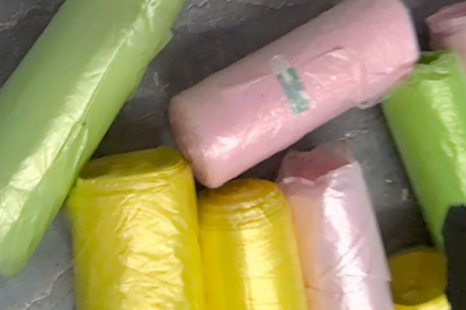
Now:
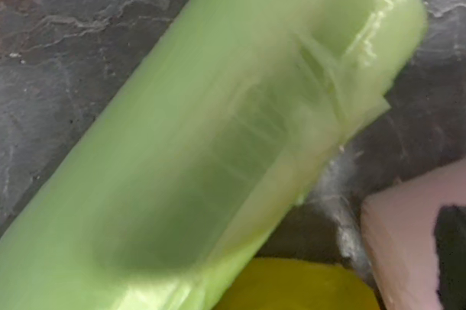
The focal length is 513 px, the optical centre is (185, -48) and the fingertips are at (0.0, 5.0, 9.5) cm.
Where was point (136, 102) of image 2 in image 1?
[45, 43]
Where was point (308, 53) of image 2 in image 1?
[132, 4]
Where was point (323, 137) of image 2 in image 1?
[142, 48]
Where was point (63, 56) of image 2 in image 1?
out of view
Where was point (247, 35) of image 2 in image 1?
[101, 3]
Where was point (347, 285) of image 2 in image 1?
[163, 150]
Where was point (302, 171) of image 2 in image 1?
[132, 69]
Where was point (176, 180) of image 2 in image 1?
[70, 74]
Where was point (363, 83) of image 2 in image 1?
[158, 14]
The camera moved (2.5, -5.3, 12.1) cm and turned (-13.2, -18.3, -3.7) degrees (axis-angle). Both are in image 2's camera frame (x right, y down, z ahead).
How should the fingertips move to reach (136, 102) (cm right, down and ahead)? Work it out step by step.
Match in image 1: (45, 43)
Lens distortion: small
With the camera's turn undone = (45, 43) rotated by (13.2, 18.3, 3.7) degrees = (212, -82)
Disparity in y = -82 - 102 = -184 px
Pixels from centre = -82 - (-48) = -34 px
Depth = (focal length * move down - pixels from centre * move ahead) / disparity = (513 * (-5.3) - (-34) * 12.1) / (-184) = (-2718.9 - (-411.4)) / (-184) = -2307.5 / (-184) = 12.5 cm
Right of the camera: about -1.2 cm
Down from the camera: about 3.4 cm
Offset = (right, down, depth) - fingertips = (-1.2, 3.4, 12.5) - (0.0, 5.0, 9.5) = (-1.2, -1.6, 3.0) cm
Would closing now pinch that exact spot? no
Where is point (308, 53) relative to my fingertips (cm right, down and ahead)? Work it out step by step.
Match in image 1: (132, 4)
Lens distortion: small
With the camera's turn undone = (132, 4) rotated by (13.2, 18.3, 3.7) degrees = (299, -114)
Disparity in y = -114 - 53 = -167 px
Pixels from centre = -114 - (-48) = -66 px
Depth = (focal length * move down - pixels from centre * move ahead) / disparity = (513 * (-5.3) - (-66) * 12.1) / (-167) = (-2718.9 - (-798.6)) / (-167) = -1920.3 / (-167) = 11.5 cm
Right of the camera: about 2.8 cm
Down from the camera: about 2.1 cm
Offset = (right, down, depth) - fingertips = (2.8, 2.1, 11.5) - (0.0, 5.0, 9.5) = (2.8, -2.9, 2.0) cm
Would closing now pinch that exact spot? no
